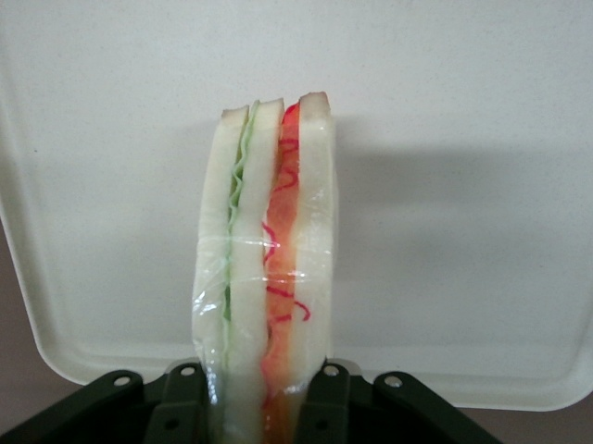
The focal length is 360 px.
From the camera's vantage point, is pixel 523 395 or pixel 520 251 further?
pixel 523 395

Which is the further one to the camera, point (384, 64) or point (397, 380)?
point (384, 64)

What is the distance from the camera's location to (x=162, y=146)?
0.207 metres

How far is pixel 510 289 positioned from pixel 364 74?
160 millimetres

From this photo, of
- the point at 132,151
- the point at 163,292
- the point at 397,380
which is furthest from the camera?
the point at 163,292

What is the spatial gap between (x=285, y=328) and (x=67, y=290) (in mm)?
203

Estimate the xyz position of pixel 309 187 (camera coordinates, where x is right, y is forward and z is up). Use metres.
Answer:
(0.003, 0.120, 0.013)

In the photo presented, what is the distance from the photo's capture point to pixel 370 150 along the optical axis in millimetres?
201

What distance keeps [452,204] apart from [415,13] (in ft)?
0.340

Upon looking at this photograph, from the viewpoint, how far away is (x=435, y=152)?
200 millimetres

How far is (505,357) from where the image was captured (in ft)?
0.796

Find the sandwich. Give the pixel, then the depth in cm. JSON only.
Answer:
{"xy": [270, 278], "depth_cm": 11.4}

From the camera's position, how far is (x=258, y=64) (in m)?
0.189

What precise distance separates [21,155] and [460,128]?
10.00 inches

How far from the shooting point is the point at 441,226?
0.214 m

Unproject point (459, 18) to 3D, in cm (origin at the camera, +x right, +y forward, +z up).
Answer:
(8.0, 17.8, 10.4)

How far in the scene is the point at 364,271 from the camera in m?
0.226

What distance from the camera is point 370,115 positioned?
195 millimetres
